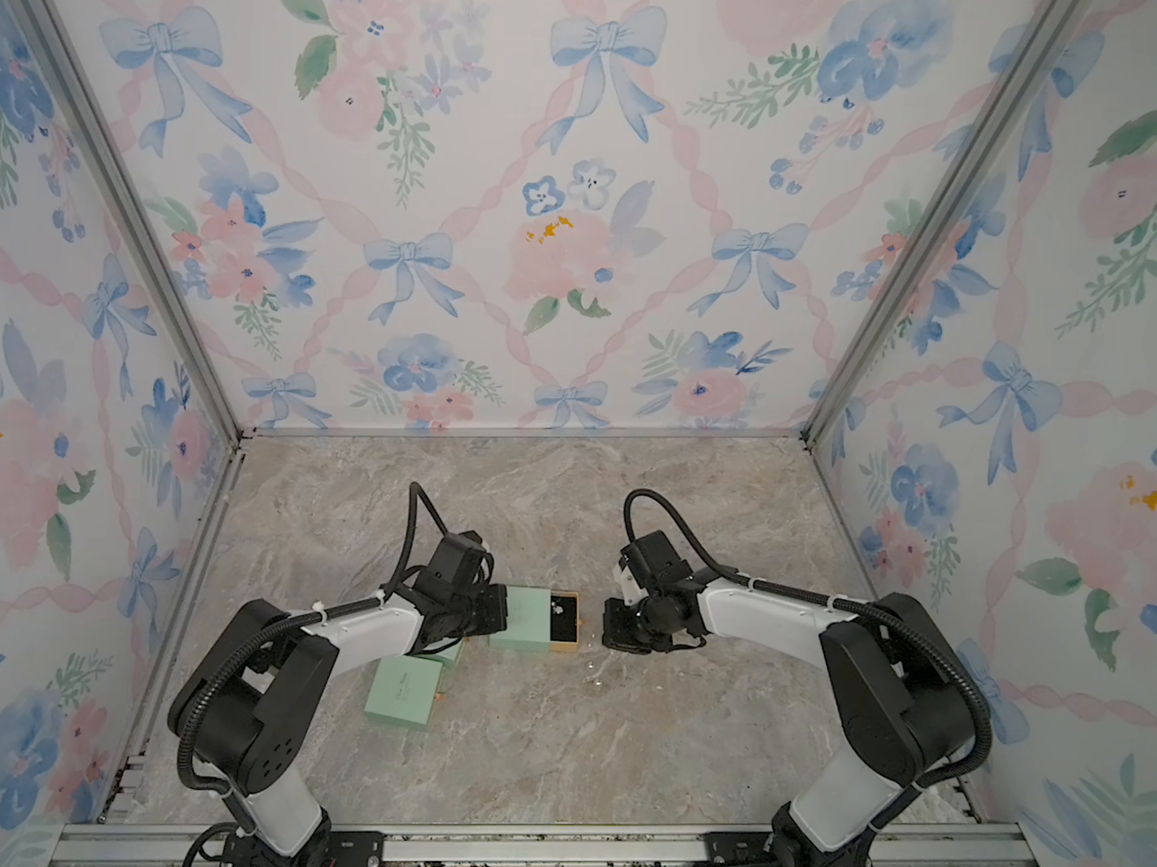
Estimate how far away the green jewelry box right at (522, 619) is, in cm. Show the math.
Edges: (519, 651), (524, 587)
True size ≈ 10.5 cm
Size in pixels = √((524 − 519)² + (651 − 587)²) = 64 px
Focal length ≈ 610 px
Distance from the camera = focal length × true size ÷ size in pixels = 610 × 10.5 ÷ 64 = 100.1 cm
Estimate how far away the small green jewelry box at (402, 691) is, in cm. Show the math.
Edges: (367, 691), (436, 691)
True size ≈ 9.9 cm
Size in pixels = 436 − 367 = 69 px
Distance from the camera = focal length × true size ÷ size in pixels = 610 × 9.9 ÷ 69 = 87.5 cm
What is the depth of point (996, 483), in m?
0.83
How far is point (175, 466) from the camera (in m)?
1.07
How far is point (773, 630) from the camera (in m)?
0.59
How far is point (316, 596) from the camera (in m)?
1.00
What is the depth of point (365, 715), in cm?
86.4
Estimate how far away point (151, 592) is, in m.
0.99
